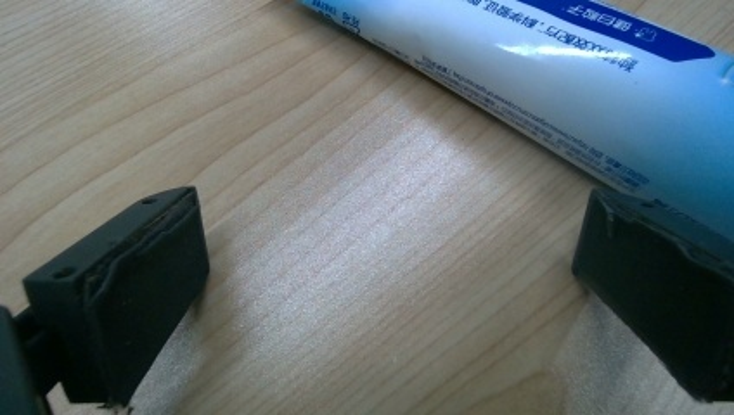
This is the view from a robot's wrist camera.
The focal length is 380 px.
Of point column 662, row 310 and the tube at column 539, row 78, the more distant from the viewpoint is the tube at column 539, row 78.
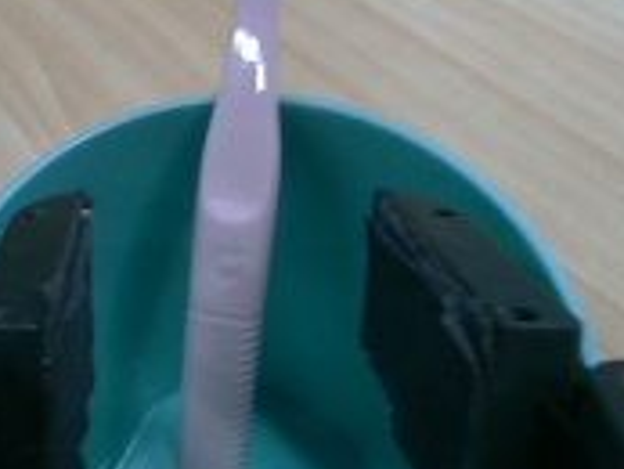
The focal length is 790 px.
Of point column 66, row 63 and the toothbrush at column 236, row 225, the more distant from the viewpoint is point column 66, row 63.
